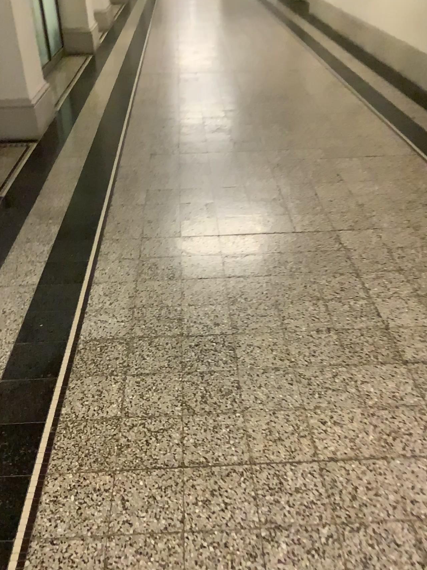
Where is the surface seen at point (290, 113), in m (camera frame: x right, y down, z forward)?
(0.63, -1.41, 4.37)

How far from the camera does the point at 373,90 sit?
4873mm

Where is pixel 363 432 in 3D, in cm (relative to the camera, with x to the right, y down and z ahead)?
(47, 46, 166)

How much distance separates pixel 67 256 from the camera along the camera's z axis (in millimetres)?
2516

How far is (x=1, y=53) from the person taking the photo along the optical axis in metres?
3.69

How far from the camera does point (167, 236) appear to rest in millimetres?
2683

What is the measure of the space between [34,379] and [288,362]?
35.4 inches

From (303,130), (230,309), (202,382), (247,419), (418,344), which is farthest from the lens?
(303,130)

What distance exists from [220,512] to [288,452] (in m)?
0.29

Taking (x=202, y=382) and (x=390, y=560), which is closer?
(x=390, y=560)

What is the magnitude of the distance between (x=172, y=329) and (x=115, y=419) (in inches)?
19.1

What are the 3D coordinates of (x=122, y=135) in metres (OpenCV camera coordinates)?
(-0.68, -1.11, 3.94)

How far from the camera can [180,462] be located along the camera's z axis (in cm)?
156

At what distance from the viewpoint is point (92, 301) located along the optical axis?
223 cm

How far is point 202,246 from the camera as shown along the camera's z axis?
2.60 metres

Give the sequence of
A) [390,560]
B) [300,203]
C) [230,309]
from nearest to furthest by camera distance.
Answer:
[390,560] < [230,309] < [300,203]

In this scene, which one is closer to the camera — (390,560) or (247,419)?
(390,560)

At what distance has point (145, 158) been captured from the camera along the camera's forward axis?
140 inches

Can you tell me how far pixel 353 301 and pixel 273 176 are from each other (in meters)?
1.33

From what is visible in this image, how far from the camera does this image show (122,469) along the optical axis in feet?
5.05

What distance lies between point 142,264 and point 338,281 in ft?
2.93

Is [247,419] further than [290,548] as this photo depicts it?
Yes

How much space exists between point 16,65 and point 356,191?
253 centimetres
